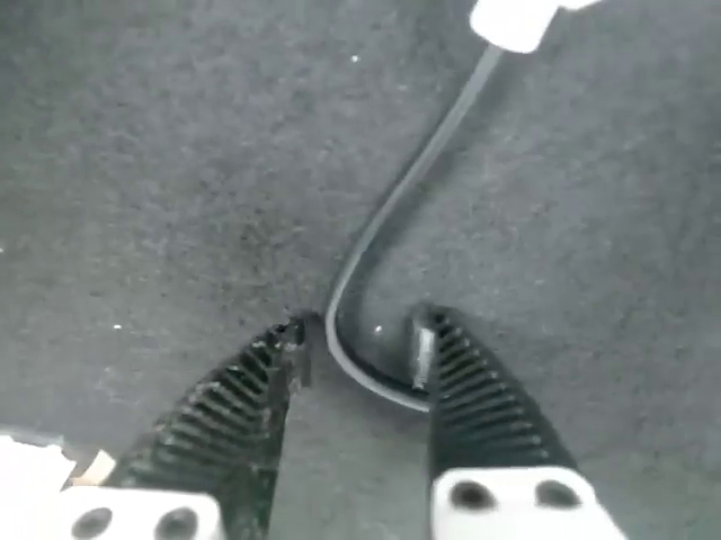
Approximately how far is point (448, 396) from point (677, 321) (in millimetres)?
52

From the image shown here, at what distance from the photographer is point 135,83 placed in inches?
4.00

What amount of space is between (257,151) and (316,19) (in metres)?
0.03

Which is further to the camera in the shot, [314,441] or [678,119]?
[314,441]

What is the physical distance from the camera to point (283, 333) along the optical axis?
121 mm

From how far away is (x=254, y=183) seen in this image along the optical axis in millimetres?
109

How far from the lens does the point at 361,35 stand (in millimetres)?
90

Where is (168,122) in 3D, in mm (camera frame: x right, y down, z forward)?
(-38, -29, 105)

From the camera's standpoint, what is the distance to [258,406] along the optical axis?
101 mm

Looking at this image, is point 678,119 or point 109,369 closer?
point 678,119

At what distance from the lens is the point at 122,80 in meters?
0.10

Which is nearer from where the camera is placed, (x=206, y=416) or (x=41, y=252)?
(x=206, y=416)

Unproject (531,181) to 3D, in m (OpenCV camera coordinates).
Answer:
(0.034, -0.016, 0.098)

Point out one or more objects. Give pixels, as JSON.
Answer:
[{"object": "white two-prong plug", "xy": [514, 21]}, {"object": "thin black cable", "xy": [377, 219]}]

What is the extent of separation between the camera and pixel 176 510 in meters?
0.07

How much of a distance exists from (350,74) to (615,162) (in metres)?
0.05

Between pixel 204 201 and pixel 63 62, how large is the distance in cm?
3.8

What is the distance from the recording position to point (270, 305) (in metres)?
0.13
